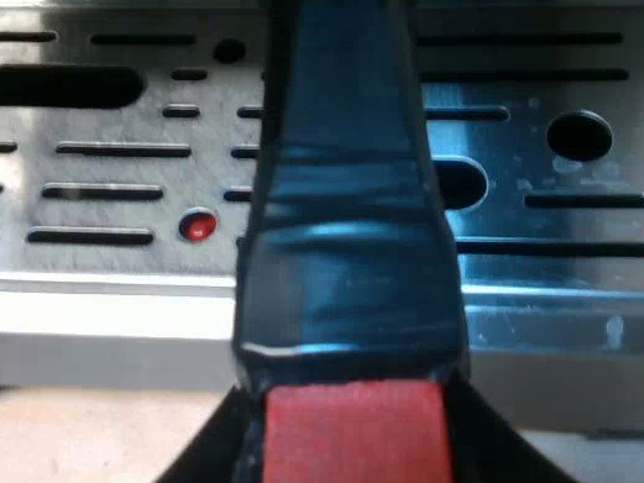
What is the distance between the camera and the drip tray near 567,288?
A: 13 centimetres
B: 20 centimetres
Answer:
B: 20 centimetres
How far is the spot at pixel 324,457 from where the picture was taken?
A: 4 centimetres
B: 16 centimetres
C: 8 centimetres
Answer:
C: 8 centimetres
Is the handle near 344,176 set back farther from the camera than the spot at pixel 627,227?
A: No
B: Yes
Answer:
A: No
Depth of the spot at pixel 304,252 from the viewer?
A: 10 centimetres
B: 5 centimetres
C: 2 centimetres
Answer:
A: 10 centimetres
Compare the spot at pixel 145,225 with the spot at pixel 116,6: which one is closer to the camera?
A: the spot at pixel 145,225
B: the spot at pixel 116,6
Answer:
A: the spot at pixel 145,225
